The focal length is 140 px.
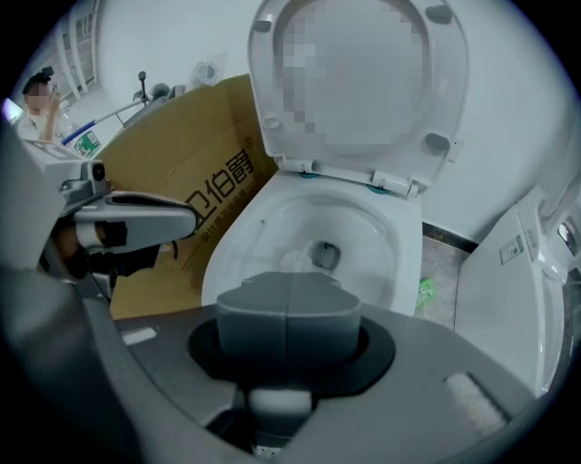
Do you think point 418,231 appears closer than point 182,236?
No

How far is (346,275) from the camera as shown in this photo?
33.9 cm

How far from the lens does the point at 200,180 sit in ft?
0.91

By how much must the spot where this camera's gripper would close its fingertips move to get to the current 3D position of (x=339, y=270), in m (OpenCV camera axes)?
(0.138, 0.065, 0.258)

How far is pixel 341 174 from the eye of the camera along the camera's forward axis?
0.28m

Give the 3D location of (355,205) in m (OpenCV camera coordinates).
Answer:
(0.138, -0.052, 0.287)

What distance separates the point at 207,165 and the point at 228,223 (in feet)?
0.57

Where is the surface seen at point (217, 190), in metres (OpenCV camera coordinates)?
(-0.200, -0.100, 0.327)

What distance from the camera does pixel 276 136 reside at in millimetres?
264

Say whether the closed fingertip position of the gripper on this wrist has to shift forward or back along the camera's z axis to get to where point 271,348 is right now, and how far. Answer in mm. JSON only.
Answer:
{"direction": "back", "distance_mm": 61}

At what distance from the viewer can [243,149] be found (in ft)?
1.15

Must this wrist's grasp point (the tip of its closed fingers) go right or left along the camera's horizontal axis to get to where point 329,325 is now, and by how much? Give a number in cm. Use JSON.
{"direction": "right", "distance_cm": 2.1}

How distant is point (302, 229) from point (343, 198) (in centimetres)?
15.1

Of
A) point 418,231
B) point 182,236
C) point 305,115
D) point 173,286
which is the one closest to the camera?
point 182,236

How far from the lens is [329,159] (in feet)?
0.88

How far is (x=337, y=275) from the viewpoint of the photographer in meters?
0.36

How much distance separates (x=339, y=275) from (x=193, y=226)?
1.166 feet

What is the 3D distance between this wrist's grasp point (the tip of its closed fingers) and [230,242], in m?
0.20

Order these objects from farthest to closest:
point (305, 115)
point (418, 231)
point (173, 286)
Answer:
1. point (173, 286)
2. point (305, 115)
3. point (418, 231)

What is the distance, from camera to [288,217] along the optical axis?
1.199 ft

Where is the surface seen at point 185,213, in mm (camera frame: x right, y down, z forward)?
(-92, -13, 99)

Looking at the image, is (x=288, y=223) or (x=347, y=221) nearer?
(x=347, y=221)

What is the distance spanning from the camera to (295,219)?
37.6 centimetres

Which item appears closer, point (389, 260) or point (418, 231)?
point (418, 231)

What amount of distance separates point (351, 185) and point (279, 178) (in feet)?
0.59

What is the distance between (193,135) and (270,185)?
0.701ft

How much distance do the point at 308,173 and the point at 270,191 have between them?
100mm
